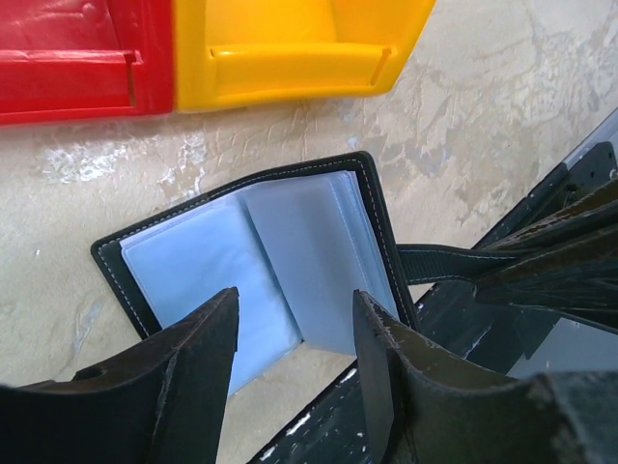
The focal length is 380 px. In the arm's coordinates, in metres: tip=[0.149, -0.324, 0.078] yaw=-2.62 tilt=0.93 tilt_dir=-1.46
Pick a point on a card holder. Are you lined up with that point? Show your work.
Card holder: pixel (296, 236)
Going straight down, the gripper lands at: (247, 279)
Gap right in the picture ~ 0.015 m
Gap up in the picture ~ 0.022 m
Picture right, in the arm's axes = (cos(yaw), sin(yaw)) = (cos(-2.62), sin(-2.62)) = (-0.867, -0.498)
Picture up, in the arm's axes = (-sin(yaw), cos(yaw)) = (0.498, -0.867)
Move = gap right * picture right + gap up * picture up = 0.015 * (-0.867, -0.498) + 0.022 * (0.498, -0.867) = (-0.002, -0.027) m
Target = tip + move = (0.149, -0.324) + (-0.002, -0.027) = (0.147, -0.351) m
Distance to move = sqrt((-0.002)**2 + (-0.027)**2) = 0.027 m
Lined up (within 0.02 m)? 0.027 >= 0.02, so no
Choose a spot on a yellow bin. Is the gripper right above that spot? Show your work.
Yellow bin: pixel (245, 52)
Going straight down, the gripper lands at: (247, 279)
Gap right in the picture ~ -0.015 m
Gap up in the picture ~ 0.098 m
Picture right, in the arm's axes = (cos(yaw), sin(yaw)) = (cos(-2.62), sin(-2.62)) = (-0.867, -0.498)
Picture up, in the arm's axes = (-sin(yaw), cos(yaw)) = (0.498, -0.867)
Move = gap right * picture right + gap up * picture up = -0.015 * (-0.867, -0.498) + 0.098 * (0.498, -0.867) = (0.062, -0.077) m
Target = tip + move = (0.149, -0.324) + (0.062, -0.077) = (0.211, -0.401) m
Distance to move = sqrt(0.062**2 + (-0.077)**2) = 0.099 m
Lined up (within 0.02 m)? 0.099 >= 0.02, so no
